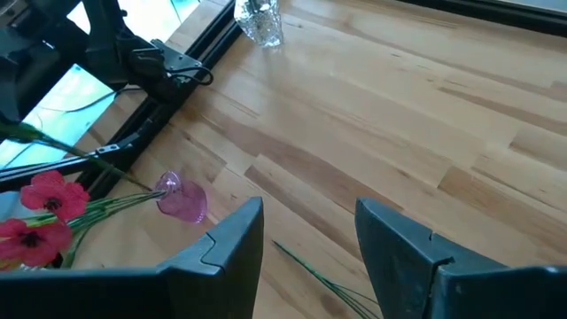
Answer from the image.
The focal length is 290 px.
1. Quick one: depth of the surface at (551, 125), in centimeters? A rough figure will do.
about 35 cm
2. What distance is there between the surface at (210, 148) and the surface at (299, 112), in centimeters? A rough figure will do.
about 17 cm
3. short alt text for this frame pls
Gripper above wooden table with flowers
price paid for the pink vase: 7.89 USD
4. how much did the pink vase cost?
7.89 USD
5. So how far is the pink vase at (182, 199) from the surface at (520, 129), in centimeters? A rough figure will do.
about 47 cm
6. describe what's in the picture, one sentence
A dark gripper's two fingers reach over a wooden tabletop with red flowers in a small pink vase on the left, loose green stems near the bottom, a shiny silvery object at the top and black robot hardware at upper left.
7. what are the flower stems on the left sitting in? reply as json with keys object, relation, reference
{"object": "flower stems", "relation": "in", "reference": "pink vase"}
